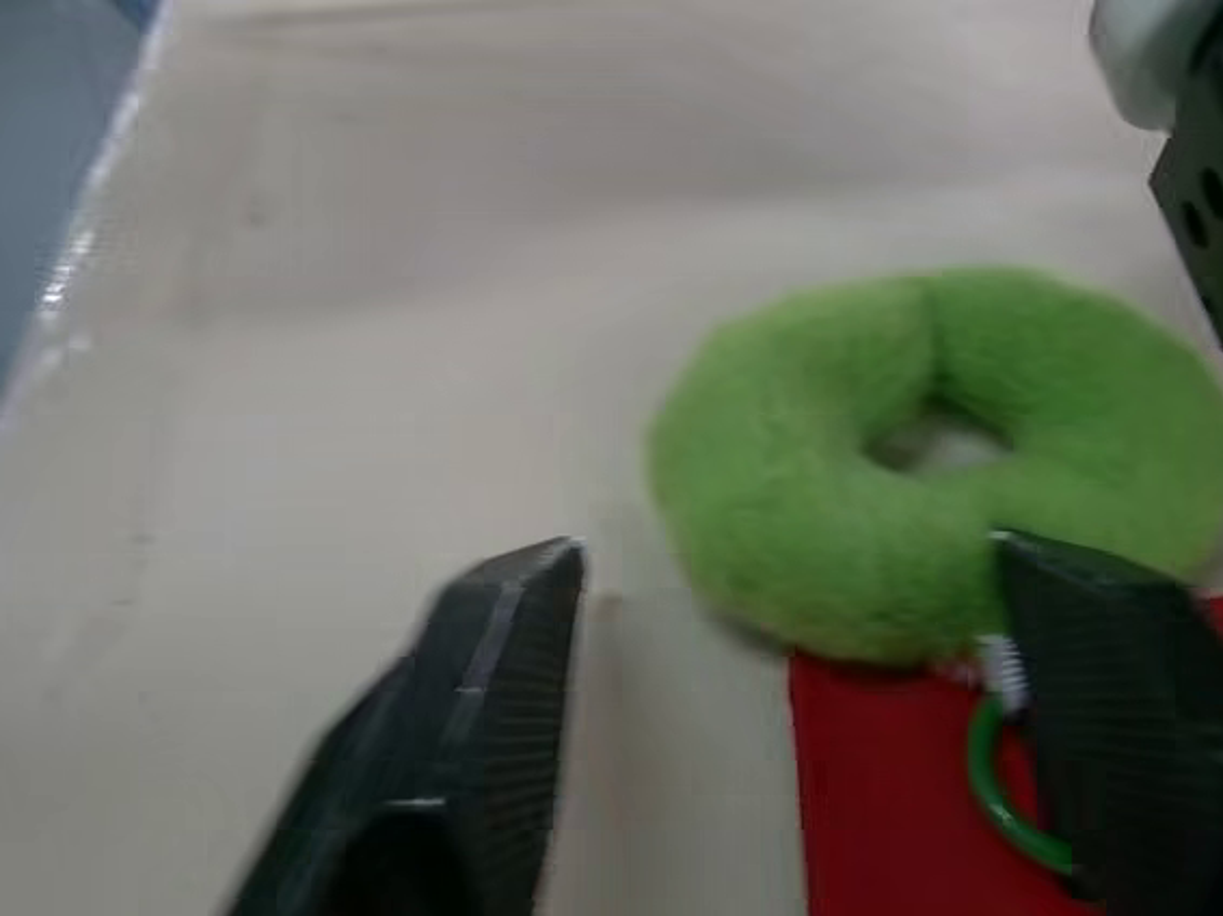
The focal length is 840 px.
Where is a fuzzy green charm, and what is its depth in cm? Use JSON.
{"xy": [848, 556], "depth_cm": 9.7}
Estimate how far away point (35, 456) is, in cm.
12.4
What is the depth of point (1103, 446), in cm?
10.8
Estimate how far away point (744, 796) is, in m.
0.095
